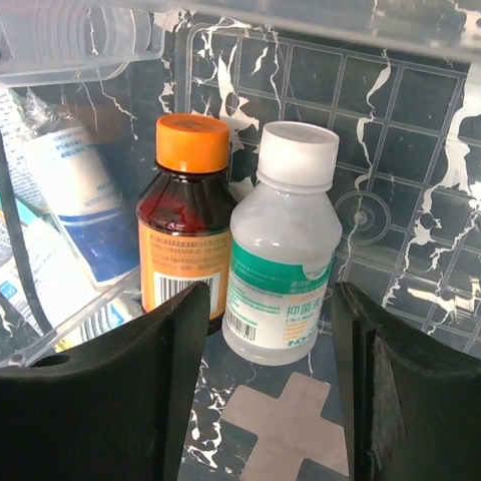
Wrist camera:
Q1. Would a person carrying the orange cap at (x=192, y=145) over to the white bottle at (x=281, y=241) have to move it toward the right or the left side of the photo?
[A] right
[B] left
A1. A

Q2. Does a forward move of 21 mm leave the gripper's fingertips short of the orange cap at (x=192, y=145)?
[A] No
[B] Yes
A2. B

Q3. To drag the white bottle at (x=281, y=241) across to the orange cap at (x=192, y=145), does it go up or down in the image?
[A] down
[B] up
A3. B

